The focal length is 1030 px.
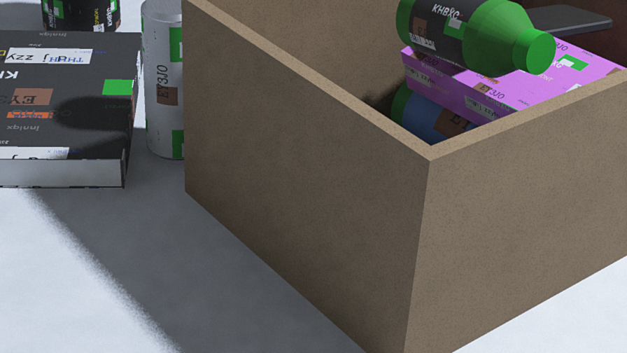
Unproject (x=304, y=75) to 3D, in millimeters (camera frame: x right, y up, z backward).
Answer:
(-6, 63, -646)

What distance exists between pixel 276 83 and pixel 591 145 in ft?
0.691

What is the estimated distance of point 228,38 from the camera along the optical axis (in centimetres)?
70.2

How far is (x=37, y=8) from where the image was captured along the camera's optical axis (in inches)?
43.36

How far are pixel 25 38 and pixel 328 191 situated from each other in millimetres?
449

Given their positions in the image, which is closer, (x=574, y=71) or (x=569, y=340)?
(x=569, y=340)

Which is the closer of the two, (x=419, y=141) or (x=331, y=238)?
(x=419, y=141)

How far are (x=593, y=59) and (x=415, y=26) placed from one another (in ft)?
0.467

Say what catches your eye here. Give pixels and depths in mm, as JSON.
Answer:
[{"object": "bottle", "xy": [476, 35], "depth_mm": 718}]

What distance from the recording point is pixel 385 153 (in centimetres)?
60.0

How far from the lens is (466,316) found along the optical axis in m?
0.678

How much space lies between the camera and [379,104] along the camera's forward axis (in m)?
0.913

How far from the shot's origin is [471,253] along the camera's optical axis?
25.37 inches

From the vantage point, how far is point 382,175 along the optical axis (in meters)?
0.610

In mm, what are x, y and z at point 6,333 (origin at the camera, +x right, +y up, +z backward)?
(-204, -104, -683)

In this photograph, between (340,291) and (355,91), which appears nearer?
(340,291)

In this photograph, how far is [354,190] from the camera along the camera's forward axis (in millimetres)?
638

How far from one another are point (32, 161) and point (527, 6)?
1.563ft
